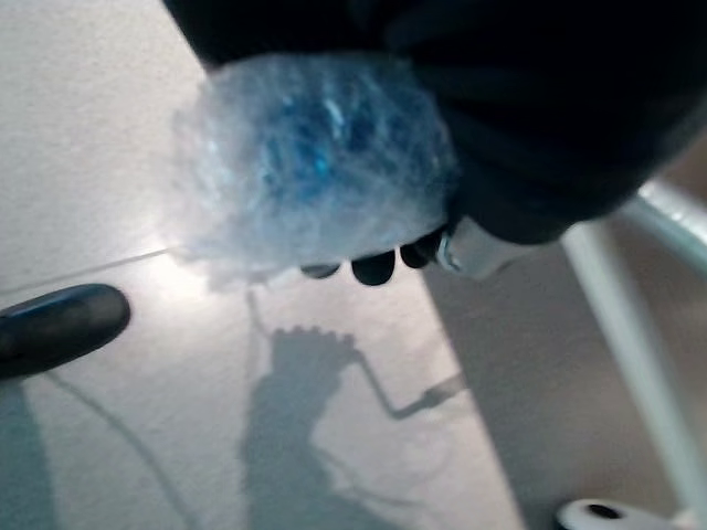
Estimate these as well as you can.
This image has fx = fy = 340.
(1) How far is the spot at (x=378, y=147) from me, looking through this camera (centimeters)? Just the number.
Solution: 7.7
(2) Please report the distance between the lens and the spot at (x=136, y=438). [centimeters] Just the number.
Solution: 37.0
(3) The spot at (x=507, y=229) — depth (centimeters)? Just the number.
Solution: 8.2
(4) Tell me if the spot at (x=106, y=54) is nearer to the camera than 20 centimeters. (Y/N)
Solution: N
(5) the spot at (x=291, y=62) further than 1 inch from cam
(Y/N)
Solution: Y
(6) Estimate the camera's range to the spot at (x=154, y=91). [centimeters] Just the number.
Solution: 47.7
